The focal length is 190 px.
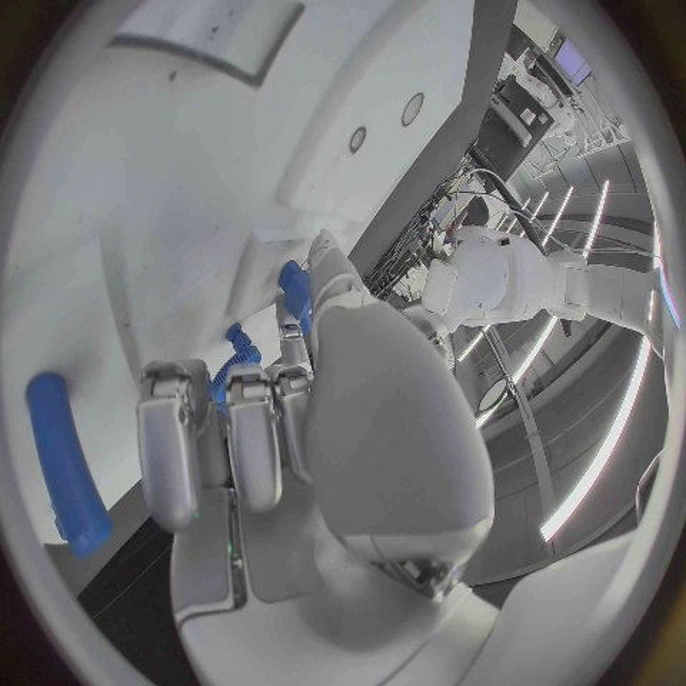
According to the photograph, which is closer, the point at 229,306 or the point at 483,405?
the point at 229,306

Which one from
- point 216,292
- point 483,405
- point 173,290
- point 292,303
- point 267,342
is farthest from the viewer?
point 483,405

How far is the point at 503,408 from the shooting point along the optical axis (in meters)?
2.782

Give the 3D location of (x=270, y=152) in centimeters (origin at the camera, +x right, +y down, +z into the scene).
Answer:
(-2.7, -6.2, 6.1)

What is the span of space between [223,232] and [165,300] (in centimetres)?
3.6

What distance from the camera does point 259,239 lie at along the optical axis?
88 mm

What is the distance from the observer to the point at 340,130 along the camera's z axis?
0.224 feet

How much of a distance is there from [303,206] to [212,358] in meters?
0.112

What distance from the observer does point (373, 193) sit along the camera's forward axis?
0.146 metres

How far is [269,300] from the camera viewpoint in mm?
138

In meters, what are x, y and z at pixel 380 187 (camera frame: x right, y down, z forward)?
(0.039, -0.112, 0.149)

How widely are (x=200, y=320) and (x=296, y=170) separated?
3.26 inches

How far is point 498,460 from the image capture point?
88.59 inches

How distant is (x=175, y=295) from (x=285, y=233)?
0.212 feet

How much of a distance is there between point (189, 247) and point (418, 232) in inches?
25.52

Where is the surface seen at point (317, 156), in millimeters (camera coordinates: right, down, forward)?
(-9, -68, 72)

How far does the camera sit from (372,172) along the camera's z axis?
0.117 metres

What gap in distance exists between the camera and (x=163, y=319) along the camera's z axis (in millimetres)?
68

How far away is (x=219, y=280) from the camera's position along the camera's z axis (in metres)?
0.089

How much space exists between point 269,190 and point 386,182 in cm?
12.2

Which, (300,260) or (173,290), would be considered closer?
(173,290)

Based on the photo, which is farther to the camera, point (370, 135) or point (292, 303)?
point (292, 303)

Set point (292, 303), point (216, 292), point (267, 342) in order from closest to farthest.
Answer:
point (216, 292) < point (292, 303) < point (267, 342)
